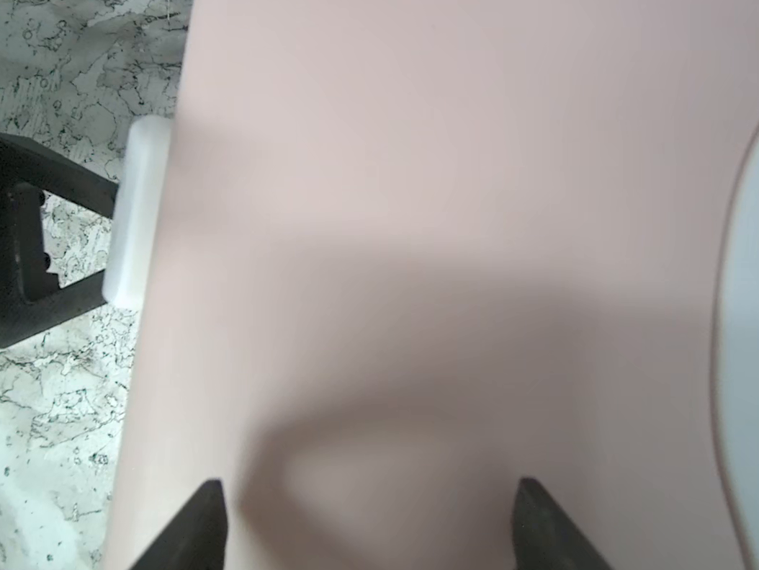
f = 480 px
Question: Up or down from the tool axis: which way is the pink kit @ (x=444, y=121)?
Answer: In the gripper's frame, the vertical direction toward the pink kit @ (x=444, y=121) is up.

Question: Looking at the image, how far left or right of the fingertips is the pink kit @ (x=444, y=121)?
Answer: 0.6 inches right to line up with the pink kit @ (x=444, y=121).

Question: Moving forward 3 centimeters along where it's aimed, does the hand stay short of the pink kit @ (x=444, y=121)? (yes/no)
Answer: Yes.

